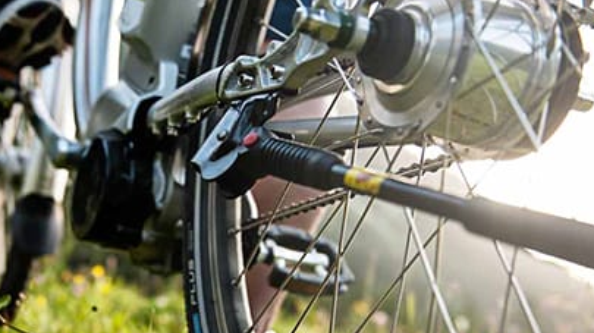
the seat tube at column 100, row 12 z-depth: 1536 millimeters.
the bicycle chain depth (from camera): 946 millimeters.
